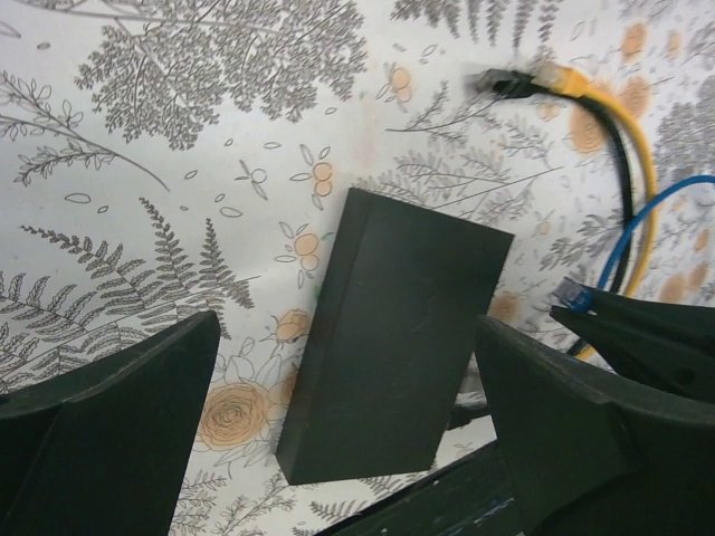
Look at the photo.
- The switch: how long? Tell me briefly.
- Approximately 15.5 cm.
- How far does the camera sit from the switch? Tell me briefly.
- Roughly 23.4 cm.
